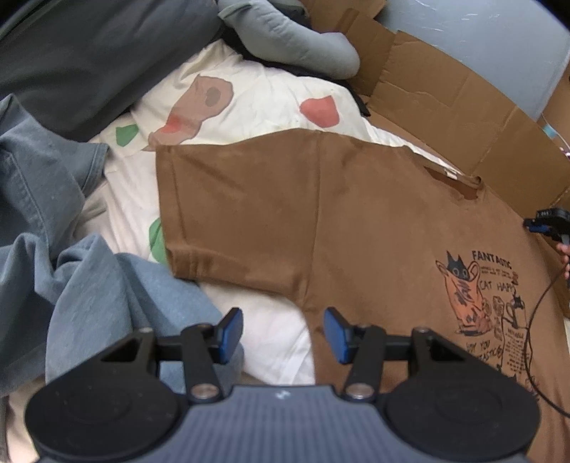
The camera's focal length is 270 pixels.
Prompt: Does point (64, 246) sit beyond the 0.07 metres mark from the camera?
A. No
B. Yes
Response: B

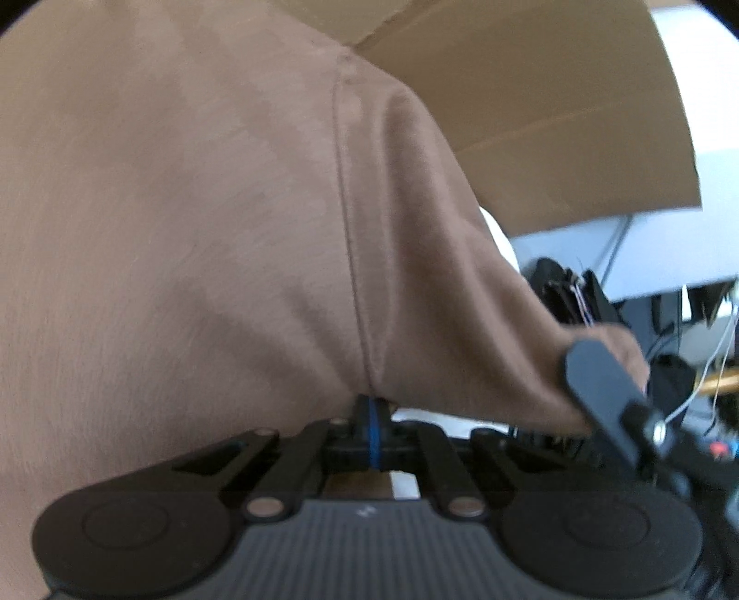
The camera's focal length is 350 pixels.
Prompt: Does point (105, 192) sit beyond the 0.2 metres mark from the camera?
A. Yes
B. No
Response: B

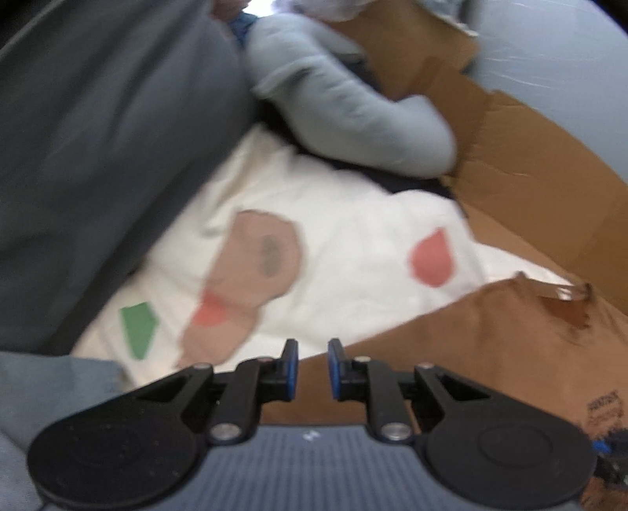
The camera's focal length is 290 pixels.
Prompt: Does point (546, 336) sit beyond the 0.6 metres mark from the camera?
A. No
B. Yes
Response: A

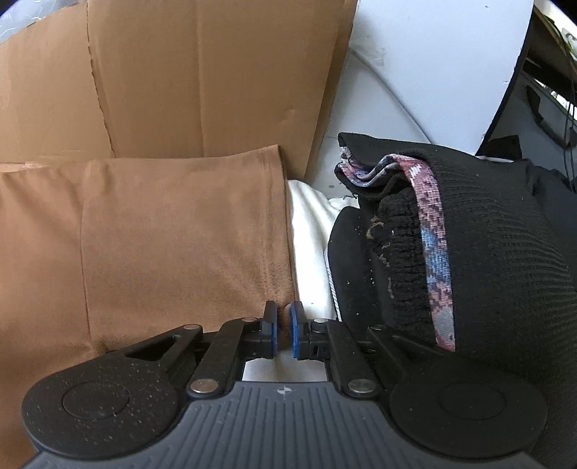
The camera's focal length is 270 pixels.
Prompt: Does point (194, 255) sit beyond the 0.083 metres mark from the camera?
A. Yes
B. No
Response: A

